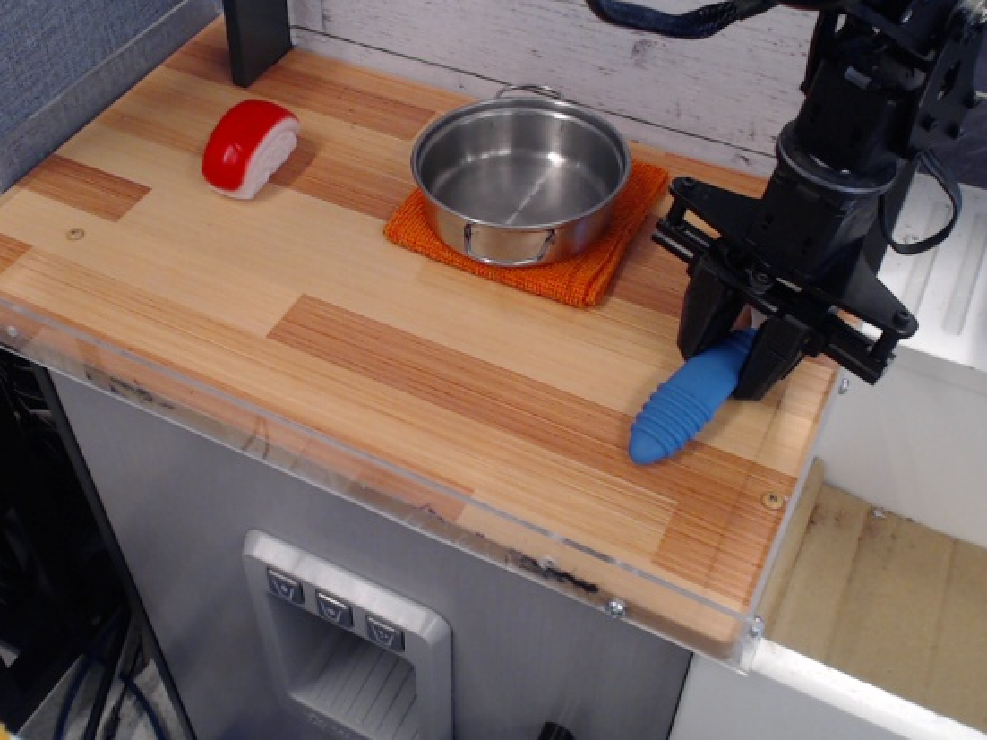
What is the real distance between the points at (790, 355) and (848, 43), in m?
0.12
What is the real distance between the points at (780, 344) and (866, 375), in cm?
3.2
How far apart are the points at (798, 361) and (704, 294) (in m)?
0.04
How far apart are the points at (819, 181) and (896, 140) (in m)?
0.03
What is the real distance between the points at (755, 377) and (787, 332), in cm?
2.9
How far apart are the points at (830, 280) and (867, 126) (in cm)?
6.7
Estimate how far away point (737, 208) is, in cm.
41.9
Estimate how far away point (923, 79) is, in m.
0.35
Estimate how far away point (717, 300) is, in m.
0.42
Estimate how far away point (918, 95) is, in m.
0.35
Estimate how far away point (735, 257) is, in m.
0.42
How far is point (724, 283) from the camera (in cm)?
41.5
